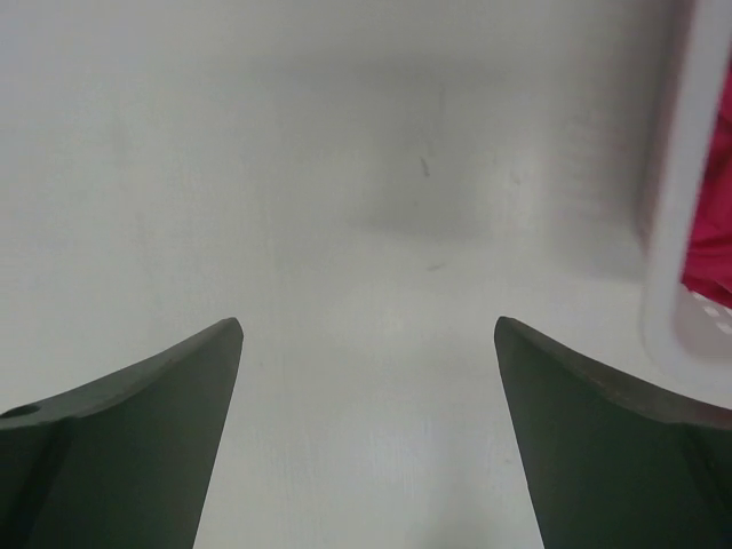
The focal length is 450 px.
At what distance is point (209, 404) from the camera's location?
122 millimetres

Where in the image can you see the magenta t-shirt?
(719, 195)

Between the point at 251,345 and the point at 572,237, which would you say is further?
the point at 251,345

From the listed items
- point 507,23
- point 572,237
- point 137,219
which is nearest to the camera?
point 507,23

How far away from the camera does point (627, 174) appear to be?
274 millimetres

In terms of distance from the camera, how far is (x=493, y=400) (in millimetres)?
340

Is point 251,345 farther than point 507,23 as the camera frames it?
Yes

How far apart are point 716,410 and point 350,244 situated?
252 mm

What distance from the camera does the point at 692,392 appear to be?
0.32 meters

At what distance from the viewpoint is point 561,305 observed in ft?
1.01

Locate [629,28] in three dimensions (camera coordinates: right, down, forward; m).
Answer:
(0.147, -0.142, 0.248)

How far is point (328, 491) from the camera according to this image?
15.38 inches

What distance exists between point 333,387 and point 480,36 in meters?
0.27

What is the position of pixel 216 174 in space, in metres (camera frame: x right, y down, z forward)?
(-0.105, -0.074, 0.310)

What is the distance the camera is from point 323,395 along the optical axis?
35.9cm

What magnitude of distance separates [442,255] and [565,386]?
8.47 inches

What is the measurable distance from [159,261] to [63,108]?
123 mm

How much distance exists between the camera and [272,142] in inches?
11.72
